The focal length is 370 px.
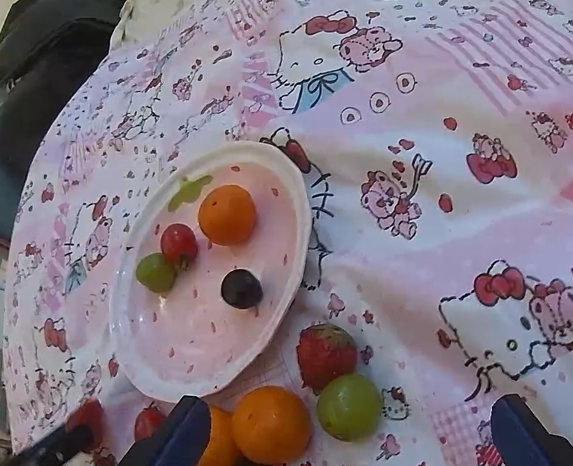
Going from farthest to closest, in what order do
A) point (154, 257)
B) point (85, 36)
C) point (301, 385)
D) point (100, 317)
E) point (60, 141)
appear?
1. point (85, 36)
2. point (60, 141)
3. point (100, 317)
4. point (154, 257)
5. point (301, 385)

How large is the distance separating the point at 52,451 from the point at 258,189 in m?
0.24

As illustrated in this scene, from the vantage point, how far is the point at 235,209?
25.4 centimetres

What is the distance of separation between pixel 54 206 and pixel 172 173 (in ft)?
0.86

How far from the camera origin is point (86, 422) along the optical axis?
226mm

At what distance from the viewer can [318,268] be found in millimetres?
211

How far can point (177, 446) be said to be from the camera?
0.09 m

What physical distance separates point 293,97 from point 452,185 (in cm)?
15.6

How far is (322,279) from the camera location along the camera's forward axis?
0.679 feet

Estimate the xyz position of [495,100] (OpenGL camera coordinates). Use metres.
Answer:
(0.112, 0.080, -0.178)

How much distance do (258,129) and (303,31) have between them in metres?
0.13

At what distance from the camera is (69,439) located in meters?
0.20

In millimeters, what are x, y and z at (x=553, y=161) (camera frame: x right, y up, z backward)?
(133, 43, -154)

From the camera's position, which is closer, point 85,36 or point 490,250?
point 490,250

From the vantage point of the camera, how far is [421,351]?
158mm

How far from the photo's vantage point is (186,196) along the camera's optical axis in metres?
0.32

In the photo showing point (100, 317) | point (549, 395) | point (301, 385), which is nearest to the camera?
point (549, 395)

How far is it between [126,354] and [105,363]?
0.06 meters

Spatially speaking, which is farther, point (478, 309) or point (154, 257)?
point (154, 257)

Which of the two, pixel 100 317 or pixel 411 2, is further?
pixel 100 317

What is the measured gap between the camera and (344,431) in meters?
0.15

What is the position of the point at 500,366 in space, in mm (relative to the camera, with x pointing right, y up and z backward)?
(85, -52, -125)

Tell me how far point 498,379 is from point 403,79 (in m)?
0.19
